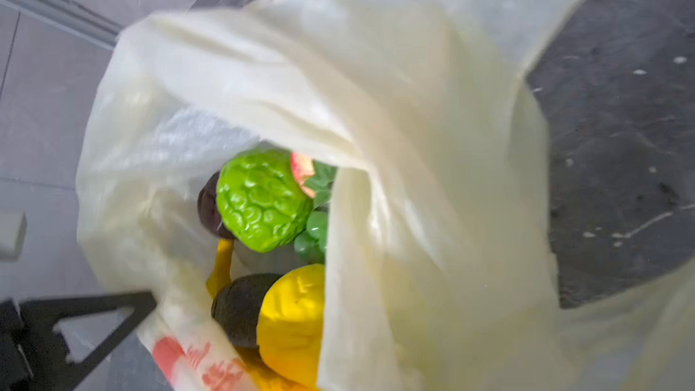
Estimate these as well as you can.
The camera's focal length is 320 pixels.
Width across the bumpy lime-green fruit, please. Report lengths in cm. Tell me briefly.
=> In reality, the bumpy lime-green fruit is 6 cm wide.
If I'm looking through this camera, how far away is the bumpy lime-green fruit, in cm? Tell me briefly.
=> Seen from the camera, the bumpy lime-green fruit lies at a depth of 21 cm.
